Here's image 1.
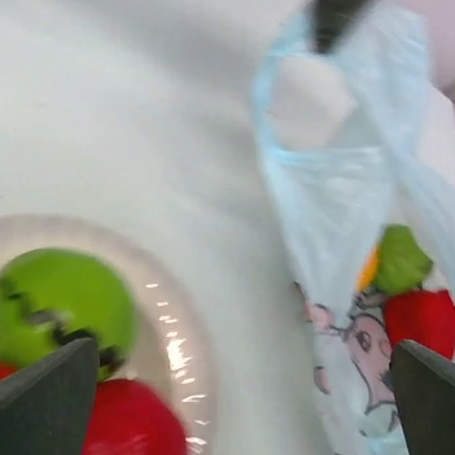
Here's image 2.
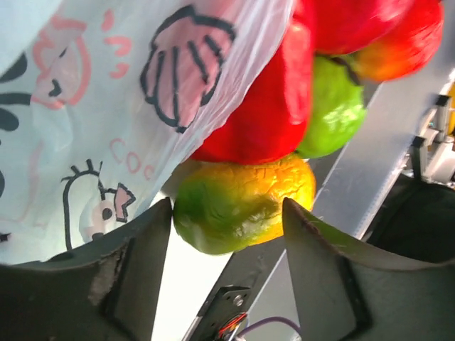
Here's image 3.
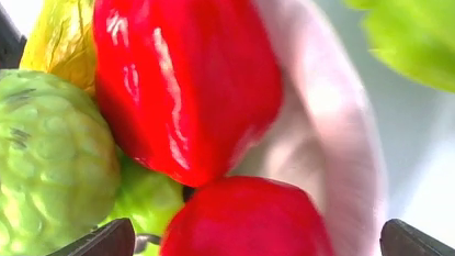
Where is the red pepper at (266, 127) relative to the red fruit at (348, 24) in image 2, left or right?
Left.
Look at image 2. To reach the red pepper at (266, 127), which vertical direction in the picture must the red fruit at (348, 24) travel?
Down.
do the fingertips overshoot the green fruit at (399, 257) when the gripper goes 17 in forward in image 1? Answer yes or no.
Yes.
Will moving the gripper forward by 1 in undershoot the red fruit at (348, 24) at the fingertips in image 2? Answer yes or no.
Yes.
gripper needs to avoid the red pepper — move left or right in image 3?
Right.
